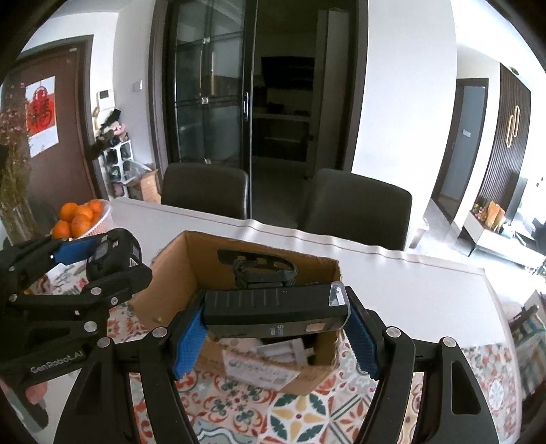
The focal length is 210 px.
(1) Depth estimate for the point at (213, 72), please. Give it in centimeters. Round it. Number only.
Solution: 114
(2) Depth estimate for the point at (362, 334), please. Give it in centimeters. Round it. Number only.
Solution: 8
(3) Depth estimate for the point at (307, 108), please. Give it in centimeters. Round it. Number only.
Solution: 269
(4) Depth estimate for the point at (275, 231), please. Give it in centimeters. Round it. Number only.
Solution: 58
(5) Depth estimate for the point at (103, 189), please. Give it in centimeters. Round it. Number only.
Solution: 156
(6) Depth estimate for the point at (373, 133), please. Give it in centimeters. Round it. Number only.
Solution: 106
